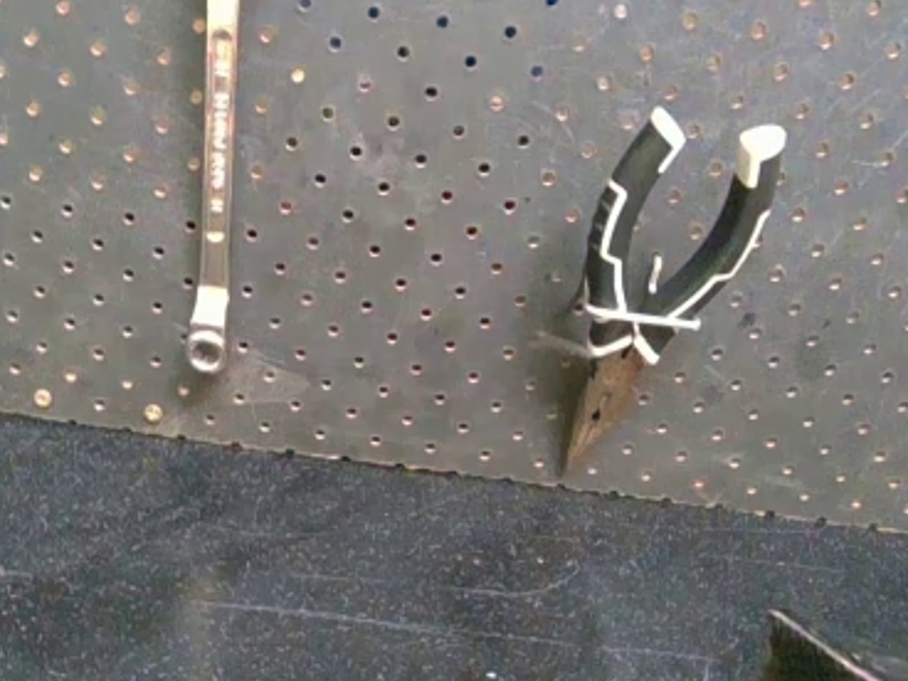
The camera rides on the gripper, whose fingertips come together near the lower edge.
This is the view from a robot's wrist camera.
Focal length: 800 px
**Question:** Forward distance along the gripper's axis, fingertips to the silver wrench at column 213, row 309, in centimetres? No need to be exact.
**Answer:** About 25 cm along the axis.

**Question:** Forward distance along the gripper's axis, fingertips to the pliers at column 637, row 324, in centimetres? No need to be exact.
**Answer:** About 22 cm along the axis.

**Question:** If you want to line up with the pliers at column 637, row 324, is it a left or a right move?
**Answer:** right

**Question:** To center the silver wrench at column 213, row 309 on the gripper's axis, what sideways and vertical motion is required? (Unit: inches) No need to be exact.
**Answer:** Shift 3 in to the left and 2 in down.

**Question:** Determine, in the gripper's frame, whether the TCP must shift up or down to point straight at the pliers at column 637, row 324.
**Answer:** In the tool frame, the vertical direction toward the pliers at column 637, row 324 is down.

